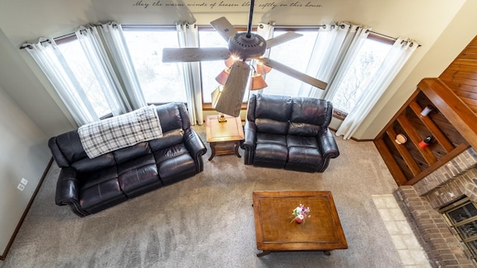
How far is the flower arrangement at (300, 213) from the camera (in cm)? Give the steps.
Endpoints: (300, 203), (300, 223)
Physical span ≈ 24.9 cm
Apparent span = 223 - 203 = 20 px
Focal length ≈ 210 px
Depth = focal length * physical span / apparent span = 210 * 24.9 / 20 = 261.4 cm
